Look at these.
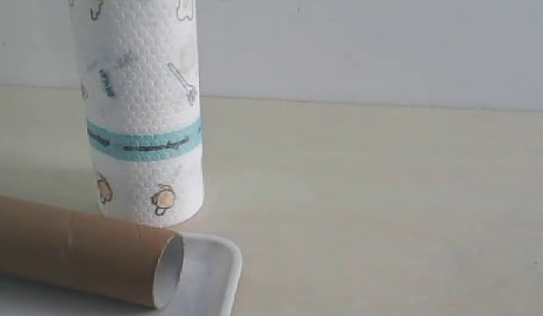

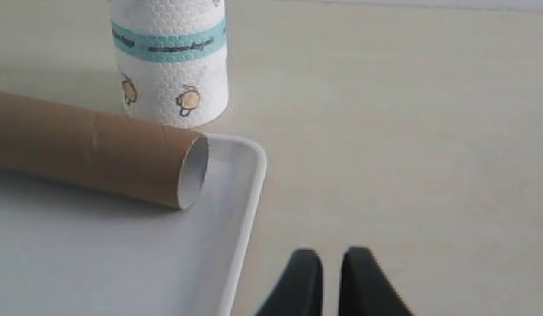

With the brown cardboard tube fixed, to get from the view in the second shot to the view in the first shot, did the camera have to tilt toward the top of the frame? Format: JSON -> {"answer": "yes"}
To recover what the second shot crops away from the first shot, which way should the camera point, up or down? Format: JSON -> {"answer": "up"}
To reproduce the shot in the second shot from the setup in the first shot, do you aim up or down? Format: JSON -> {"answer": "down"}
